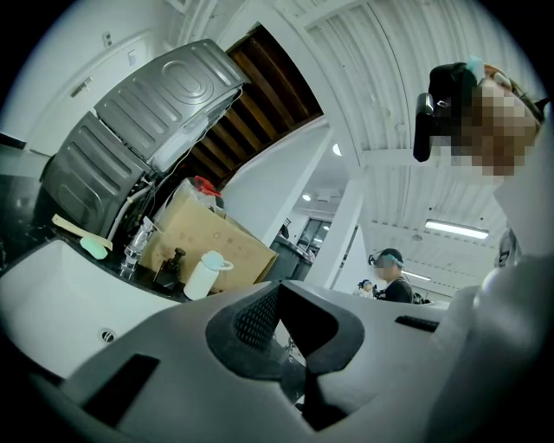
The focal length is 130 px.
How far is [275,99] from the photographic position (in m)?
1.306

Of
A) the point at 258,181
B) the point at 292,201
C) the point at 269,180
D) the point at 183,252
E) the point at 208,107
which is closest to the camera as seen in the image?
the point at 183,252

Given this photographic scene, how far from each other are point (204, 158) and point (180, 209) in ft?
6.627

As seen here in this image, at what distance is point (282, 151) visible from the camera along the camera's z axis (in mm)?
1744

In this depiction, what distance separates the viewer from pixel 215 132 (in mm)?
1585

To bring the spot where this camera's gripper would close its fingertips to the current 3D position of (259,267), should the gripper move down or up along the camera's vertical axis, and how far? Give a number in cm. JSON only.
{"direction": "down", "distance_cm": 22.4}

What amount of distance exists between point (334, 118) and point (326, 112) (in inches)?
4.77

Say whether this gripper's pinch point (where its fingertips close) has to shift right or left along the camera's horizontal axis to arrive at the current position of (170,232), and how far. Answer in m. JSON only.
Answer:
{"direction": "left", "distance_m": 0.394}

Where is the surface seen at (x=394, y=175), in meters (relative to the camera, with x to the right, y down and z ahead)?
(1.823, -0.677, 1.605)

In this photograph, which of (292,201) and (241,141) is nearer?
(292,201)

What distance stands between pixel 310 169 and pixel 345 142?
0.795 m

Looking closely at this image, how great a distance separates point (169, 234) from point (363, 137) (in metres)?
2.231

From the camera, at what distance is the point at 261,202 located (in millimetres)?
1252

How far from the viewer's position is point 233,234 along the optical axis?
543mm

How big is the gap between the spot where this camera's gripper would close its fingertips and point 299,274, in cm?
173.1

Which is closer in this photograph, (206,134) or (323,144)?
(323,144)

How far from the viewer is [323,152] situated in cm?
129.8

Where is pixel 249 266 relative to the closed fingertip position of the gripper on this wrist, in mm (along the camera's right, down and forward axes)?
(-156, 196, 538)

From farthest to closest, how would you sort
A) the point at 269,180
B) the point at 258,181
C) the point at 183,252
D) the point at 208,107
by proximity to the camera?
the point at 258,181 → the point at 269,180 → the point at 208,107 → the point at 183,252

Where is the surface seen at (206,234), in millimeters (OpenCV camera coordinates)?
(-280, 66, 472)

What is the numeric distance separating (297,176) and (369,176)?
151.5 centimetres

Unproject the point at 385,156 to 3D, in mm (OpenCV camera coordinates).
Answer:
(1455, -842, 1382)

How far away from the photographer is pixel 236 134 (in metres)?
1.699

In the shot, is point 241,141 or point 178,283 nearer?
point 178,283

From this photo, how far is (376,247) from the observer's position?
3768mm

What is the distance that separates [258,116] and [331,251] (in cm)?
197.3

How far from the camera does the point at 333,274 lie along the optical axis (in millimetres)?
1432
